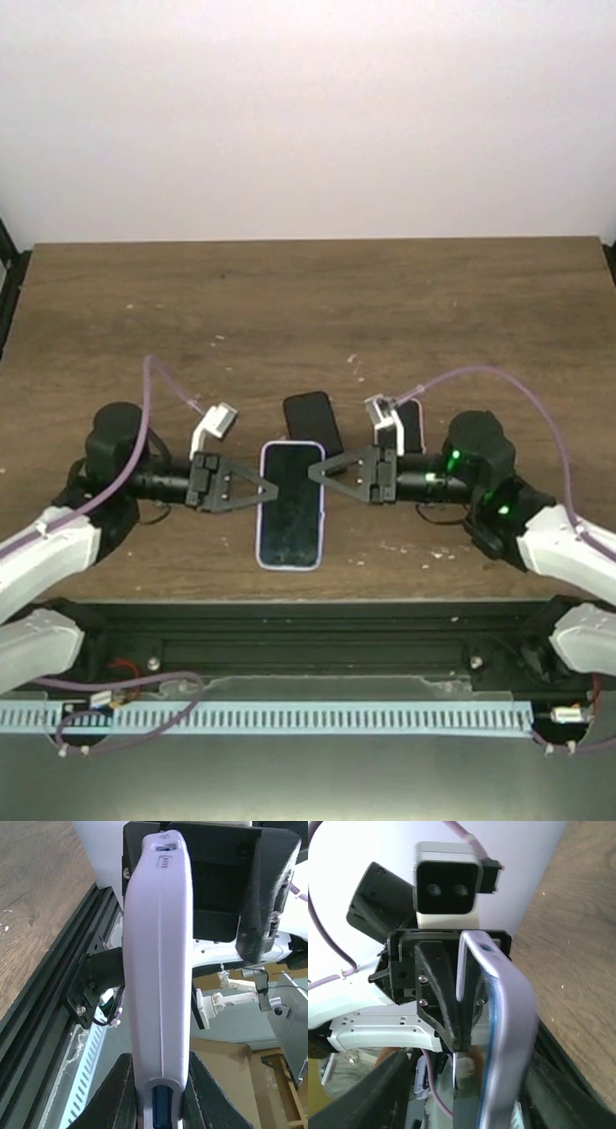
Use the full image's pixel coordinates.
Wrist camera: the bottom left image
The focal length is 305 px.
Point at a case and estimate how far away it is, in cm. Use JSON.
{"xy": [157, 926], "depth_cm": 5.4}
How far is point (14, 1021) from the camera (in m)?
0.326
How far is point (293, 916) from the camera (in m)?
0.377
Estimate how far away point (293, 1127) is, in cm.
306.4
